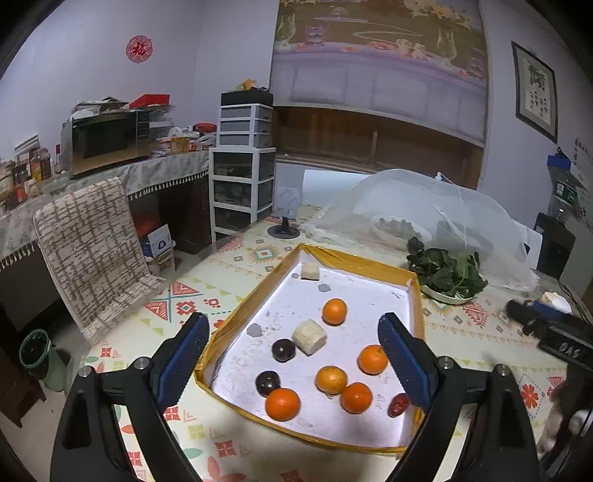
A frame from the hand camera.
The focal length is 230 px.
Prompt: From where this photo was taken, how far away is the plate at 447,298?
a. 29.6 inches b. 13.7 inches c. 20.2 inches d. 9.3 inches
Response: b.

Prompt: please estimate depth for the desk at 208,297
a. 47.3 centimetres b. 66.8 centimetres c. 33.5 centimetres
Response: c.

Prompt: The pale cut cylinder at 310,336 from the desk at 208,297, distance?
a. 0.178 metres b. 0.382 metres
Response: a.

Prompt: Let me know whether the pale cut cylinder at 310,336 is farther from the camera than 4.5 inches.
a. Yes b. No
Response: a.

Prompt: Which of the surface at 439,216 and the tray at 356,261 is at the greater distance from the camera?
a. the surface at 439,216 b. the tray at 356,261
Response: a.

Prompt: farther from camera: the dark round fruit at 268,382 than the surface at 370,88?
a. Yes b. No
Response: b.

